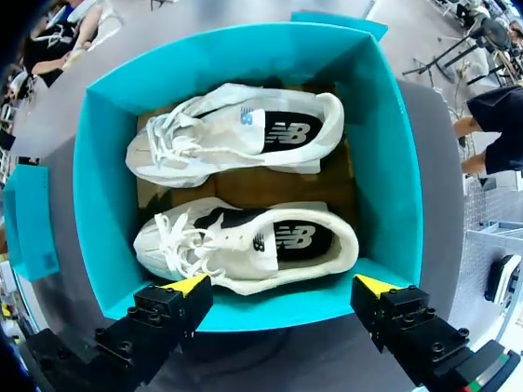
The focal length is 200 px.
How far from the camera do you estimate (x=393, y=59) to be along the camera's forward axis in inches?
41.02

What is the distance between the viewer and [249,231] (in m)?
0.178

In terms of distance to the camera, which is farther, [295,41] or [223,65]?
[223,65]

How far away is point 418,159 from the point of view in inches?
10.99

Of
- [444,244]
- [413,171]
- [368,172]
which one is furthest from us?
[444,244]

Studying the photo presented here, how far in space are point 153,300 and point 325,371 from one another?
0.430 m

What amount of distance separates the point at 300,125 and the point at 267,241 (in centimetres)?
12.1

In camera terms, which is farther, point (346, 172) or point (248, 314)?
point (346, 172)

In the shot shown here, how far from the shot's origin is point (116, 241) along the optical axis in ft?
0.707

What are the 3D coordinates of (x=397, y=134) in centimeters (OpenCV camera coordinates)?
(13.5, -6.5, 15.5)

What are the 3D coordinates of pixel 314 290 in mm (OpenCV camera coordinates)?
(56, 103, 190)

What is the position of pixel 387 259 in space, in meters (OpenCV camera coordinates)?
(0.154, 0.078, 0.198)

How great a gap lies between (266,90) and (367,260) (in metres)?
0.257

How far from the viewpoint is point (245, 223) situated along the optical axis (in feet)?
0.619

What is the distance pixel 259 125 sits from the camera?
0.594 feet

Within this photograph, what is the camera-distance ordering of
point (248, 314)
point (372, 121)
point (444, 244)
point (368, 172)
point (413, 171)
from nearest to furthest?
1. point (413, 171)
2. point (248, 314)
3. point (372, 121)
4. point (368, 172)
5. point (444, 244)

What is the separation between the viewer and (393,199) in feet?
0.594

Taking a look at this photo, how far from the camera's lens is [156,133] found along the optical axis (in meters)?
0.193

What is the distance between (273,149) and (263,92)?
6.4 centimetres

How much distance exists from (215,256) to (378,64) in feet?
0.897

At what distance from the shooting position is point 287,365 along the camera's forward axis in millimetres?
280

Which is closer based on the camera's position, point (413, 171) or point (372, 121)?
point (413, 171)

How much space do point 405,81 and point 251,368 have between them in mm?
690
